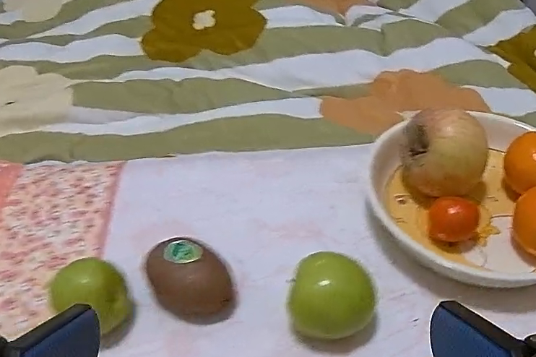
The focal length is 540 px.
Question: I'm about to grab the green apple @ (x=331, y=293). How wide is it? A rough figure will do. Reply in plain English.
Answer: Approximately 5 centimetres.

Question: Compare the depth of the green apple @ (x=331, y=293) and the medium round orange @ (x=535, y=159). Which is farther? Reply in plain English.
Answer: Looks like the medium round orange.

